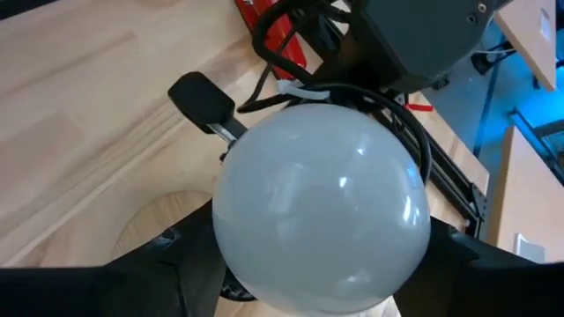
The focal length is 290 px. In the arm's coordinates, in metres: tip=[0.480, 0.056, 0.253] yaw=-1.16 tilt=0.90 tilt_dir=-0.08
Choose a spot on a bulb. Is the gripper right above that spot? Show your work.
Bulb: at (322, 220)
Where the gripper would land: (308, 204)
Error right in the image ~ -0.021 m (measured parallel to the ground, though from here the point appears right of the landing spot)
Error up in the image ~ -0.014 m
Image right, in the arm's axes = (cos(yaw), sin(yaw)) = (cos(-1.16), sin(-1.16)) = (0.399, -0.917)
Image up, in the arm's axes = (-sin(yaw), cos(yaw)) = (0.917, 0.399)
Move = error right * image right + error up * image up = -0.021 * (0.399, -0.917) + (-0.014) * (0.917, 0.399) = (-0.021, 0.014) m
New position = tip + move = (0.480, 0.056) + (-0.021, 0.014) = (0.459, 0.070) m
Length of the move = sqrt((-0.021)**2 + 0.014**2) = 0.025 m
Lined up (within 0.02 m)? 0.025 >= 0.02, so no
